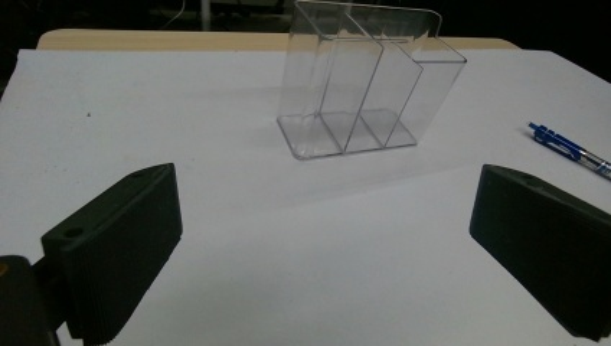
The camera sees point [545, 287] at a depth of 3 inches.
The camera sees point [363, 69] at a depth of 9 inches.
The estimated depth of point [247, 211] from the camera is 8 inches.
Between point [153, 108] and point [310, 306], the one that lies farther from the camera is point [153, 108].
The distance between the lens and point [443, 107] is 14 inches.
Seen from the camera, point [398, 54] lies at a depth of 9 inches.
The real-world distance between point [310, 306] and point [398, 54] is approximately 7 inches.
